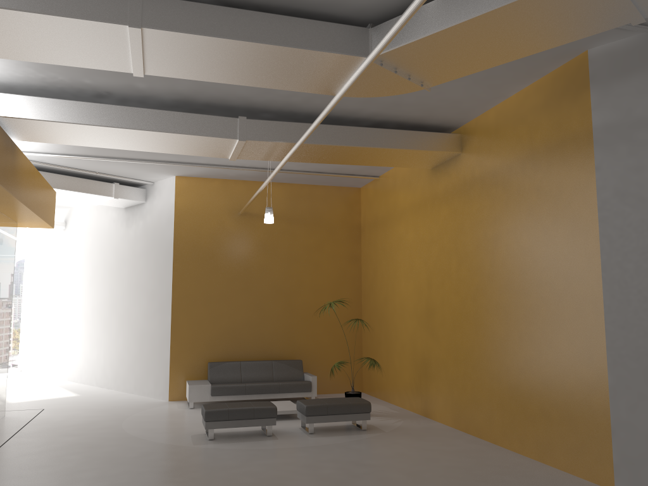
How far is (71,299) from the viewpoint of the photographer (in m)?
14.5

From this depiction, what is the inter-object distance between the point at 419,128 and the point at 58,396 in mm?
9070

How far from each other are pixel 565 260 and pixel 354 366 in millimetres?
6714

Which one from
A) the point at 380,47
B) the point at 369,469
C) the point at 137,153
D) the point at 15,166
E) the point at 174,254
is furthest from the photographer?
the point at 174,254

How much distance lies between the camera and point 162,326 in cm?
1135

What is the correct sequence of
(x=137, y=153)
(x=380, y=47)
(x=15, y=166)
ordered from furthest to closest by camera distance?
(x=137, y=153)
(x=15, y=166)
(x=380, y=47)

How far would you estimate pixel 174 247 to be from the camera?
11331mm

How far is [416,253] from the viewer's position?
386 inches

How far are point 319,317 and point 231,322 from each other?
6.14ft

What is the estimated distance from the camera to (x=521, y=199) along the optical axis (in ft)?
22.9

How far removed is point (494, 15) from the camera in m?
4.53

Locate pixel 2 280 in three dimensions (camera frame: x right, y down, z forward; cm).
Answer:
(-516, 59, 901)

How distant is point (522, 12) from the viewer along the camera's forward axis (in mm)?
4485

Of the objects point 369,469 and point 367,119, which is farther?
point 367,119

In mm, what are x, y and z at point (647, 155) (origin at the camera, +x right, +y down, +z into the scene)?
(3167, -851, 5490)

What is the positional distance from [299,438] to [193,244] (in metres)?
5.11

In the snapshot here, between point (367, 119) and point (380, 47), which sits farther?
point (367, 119)

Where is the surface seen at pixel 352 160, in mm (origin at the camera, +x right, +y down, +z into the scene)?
(445, -1277, 8676)

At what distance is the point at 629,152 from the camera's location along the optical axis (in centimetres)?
561

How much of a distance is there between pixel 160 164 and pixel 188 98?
11.8 feet

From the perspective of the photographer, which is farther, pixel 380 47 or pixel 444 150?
pixel 444 150

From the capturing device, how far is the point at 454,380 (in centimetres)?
841

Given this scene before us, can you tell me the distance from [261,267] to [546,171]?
667 cm
